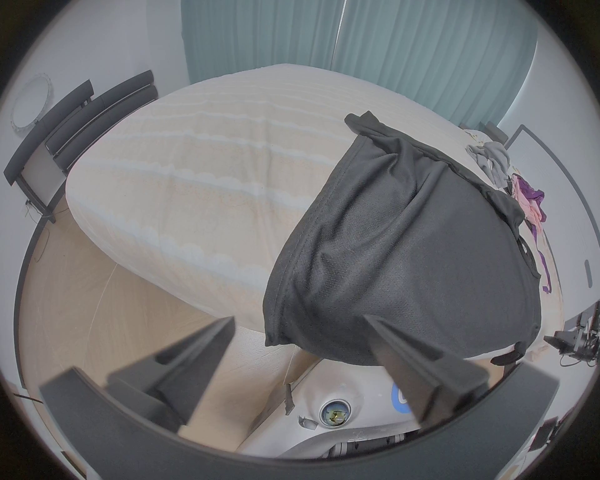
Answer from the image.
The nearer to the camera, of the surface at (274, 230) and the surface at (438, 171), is the surface at (274, 230).
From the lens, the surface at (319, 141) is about 20 centimetres away.
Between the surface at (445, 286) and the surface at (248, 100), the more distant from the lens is the surface at (248, 100).
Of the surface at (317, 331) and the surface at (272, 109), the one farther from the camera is the surface at (272, 109).
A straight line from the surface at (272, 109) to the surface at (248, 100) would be 8 centimetres long.
